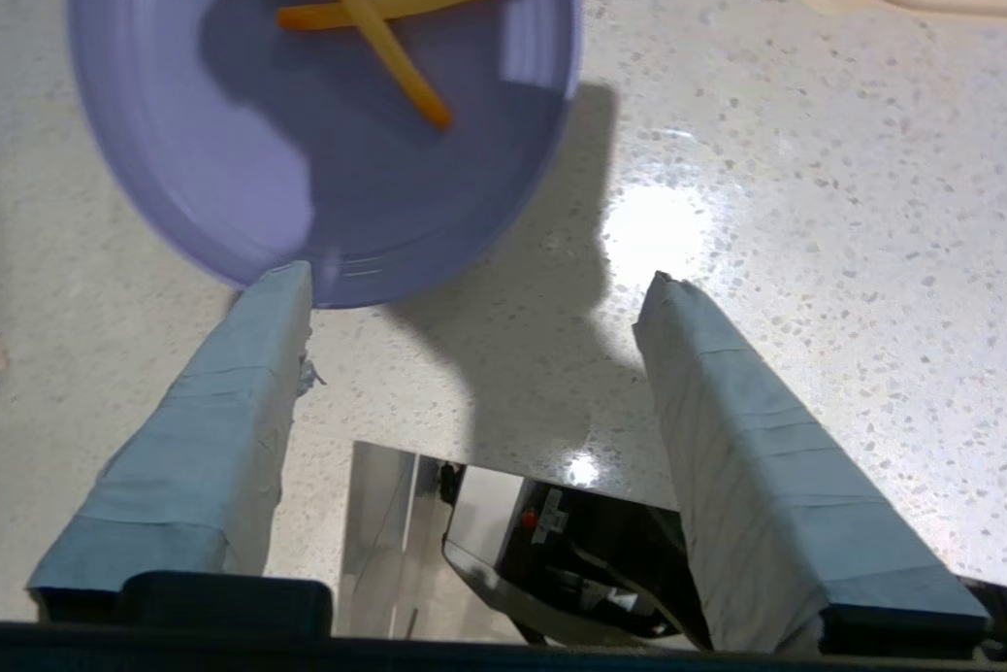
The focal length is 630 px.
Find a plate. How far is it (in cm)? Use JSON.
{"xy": [258, 167], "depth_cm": 26.2}
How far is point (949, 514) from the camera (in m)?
0.260
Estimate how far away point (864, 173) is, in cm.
22.8
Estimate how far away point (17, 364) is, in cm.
32.0
